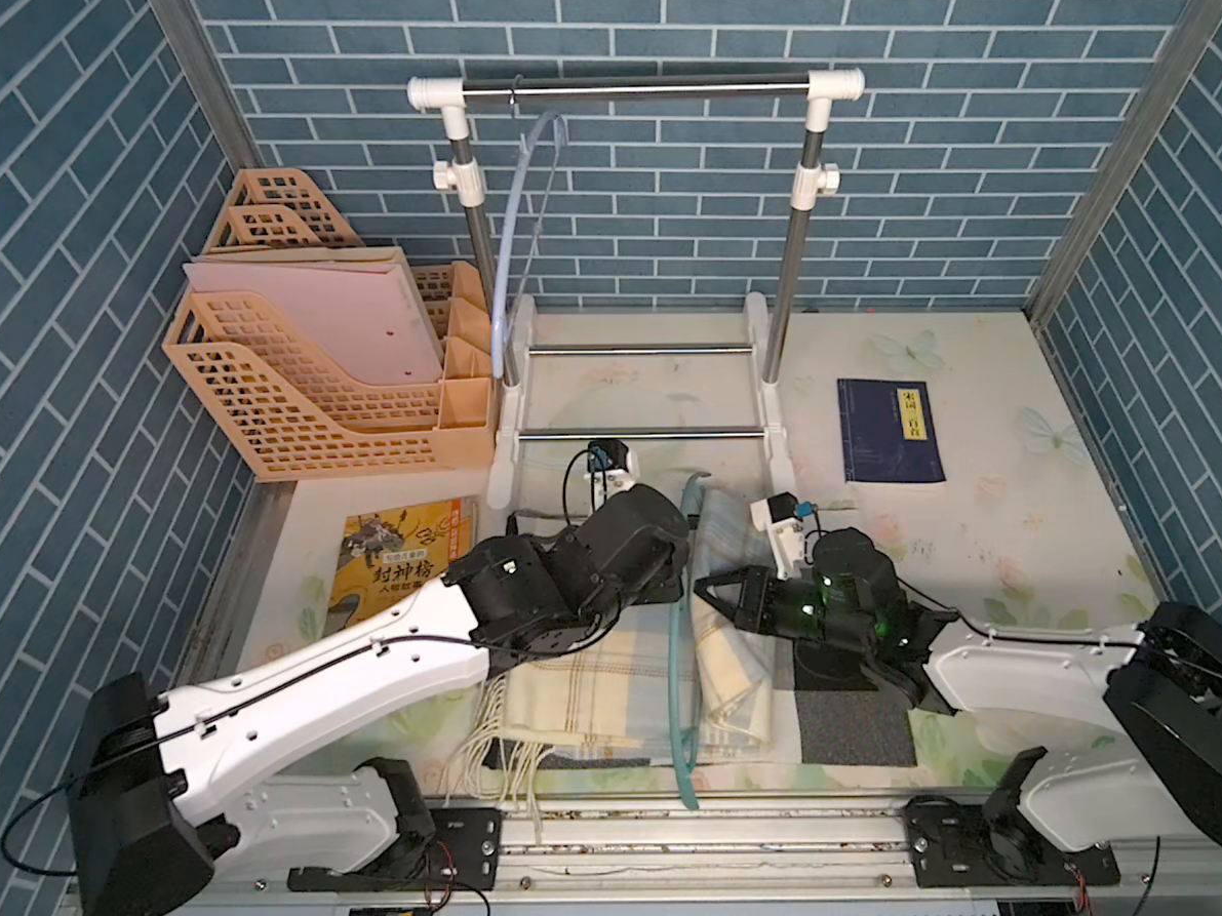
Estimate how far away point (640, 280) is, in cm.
122.7
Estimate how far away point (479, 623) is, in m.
0.487
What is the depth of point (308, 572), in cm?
96.2
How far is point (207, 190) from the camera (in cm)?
97.0
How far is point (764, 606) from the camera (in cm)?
74.9
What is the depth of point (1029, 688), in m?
0.555
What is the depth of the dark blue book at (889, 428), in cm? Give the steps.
Real size ~ 13.9 cm
Opposite edges: (840, 428), (938, 428)
Apparent size = 938 - 840 = 98 px
Focal length ~ 760 px
Distance = focal length * real size / apparent size = 760 * 13.9 / 98 = 107.8 cm
